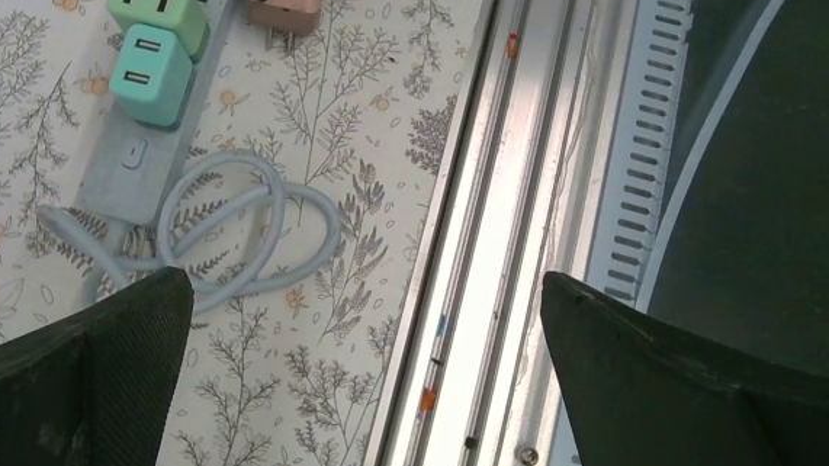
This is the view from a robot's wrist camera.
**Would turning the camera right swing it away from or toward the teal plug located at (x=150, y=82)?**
Away from.

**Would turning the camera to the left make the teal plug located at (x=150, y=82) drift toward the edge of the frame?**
No.

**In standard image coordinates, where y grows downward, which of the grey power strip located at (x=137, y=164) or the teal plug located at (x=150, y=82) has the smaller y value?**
The teal plug.

